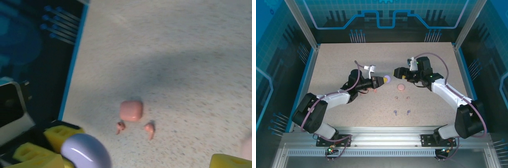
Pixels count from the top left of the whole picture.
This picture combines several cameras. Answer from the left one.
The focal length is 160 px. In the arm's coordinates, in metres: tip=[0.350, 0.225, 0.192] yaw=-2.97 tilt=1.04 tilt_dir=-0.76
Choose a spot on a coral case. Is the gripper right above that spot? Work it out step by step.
Coral case: at (131, 110)
Where the gripper would land: (232, 155)
Gap right in the picture ≈ -0.171 m
Gap up in the picture ≈ 0.091 m
Picture right, in the arm's axes = (cos(yaw), sin(yaw)) = (cos(-2.97), sin(-2.97)) = (-0.985, -0.171)
Picture up, in the arm's axes = (-sin(yaw), cos(yaw)) = (0.171, -0.985)
Move = gap right * picture right + gap up * picture up = -0.171 * (-0.985, -0.171) + 0.091 * (0.171, -0.985) = (0.184, -0.060) m
Goal = tip + move = (0.350, 0.225) + (0.184, -0.060) = (0.534, 0.165) m
Distance to move = sqrt(0.184^2 + (-0.060)^2) = 0.194 m
Lined up (within 0.02 m)? 0.194 >= 0.02, so no
